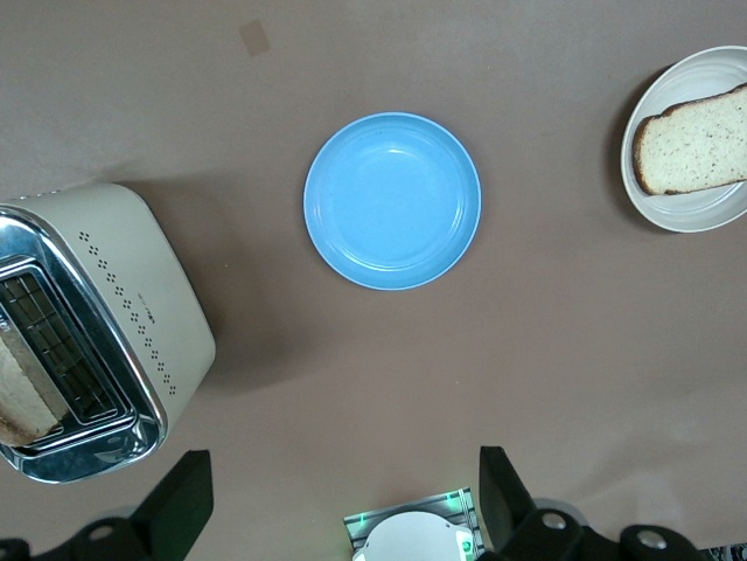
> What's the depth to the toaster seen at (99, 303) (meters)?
0.37
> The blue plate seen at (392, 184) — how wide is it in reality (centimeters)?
20
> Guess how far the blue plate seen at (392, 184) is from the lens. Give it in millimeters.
513
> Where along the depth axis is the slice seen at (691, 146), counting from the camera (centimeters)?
51
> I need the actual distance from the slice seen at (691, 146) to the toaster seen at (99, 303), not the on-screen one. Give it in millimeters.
624
